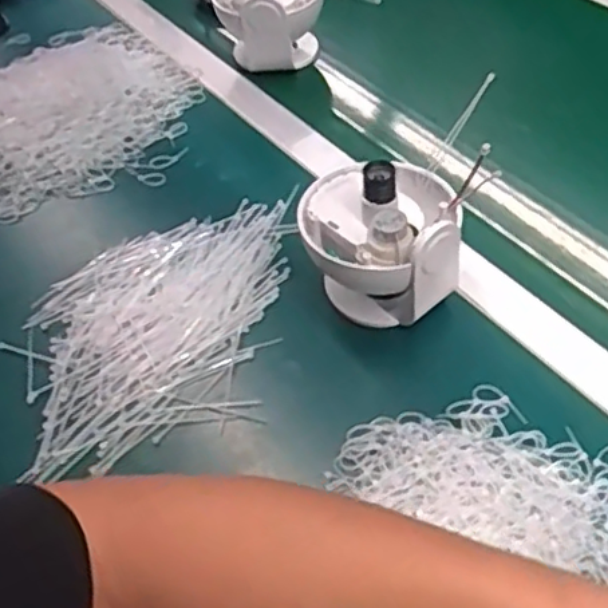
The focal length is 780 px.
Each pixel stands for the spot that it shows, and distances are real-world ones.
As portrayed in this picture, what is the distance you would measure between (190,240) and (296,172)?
118 millimetres

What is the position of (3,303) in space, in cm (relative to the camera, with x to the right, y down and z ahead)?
(-23.4, -0.2, 63.8)

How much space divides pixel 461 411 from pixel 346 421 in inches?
3.08

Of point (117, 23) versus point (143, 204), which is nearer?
point (143, 204)

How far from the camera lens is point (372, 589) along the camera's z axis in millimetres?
317

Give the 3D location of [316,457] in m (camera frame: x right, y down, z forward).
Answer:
(0.009, 0.099, 0.516)

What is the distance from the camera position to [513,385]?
54.5cm

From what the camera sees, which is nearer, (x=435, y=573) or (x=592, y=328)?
(x=435, y=573)

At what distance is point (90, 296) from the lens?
24.72 inches

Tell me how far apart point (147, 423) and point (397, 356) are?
0.587 feet

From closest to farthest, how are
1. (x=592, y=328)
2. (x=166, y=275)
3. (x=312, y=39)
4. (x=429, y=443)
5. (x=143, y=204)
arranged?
(x=429, y=443) → (x=592, y=328) → (x=166, y=275) → (x=143, y=204) → (x=312, y=39)

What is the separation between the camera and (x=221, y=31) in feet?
2.94

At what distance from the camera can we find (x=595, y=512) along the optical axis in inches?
18.24

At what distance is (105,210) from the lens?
2.301ft

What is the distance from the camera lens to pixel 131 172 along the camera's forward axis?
731 millimetres

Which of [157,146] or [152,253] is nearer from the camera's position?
[152,253]

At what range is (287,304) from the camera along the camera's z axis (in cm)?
60.7

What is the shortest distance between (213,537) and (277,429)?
208 millimetres

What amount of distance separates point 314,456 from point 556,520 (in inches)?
6.14

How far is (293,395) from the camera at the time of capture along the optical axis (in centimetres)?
55.9

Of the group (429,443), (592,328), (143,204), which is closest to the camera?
(429,443)

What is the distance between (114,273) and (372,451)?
0.861 ft

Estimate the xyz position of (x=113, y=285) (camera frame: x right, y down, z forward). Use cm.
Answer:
(-14.9, -1.5, 63.2)
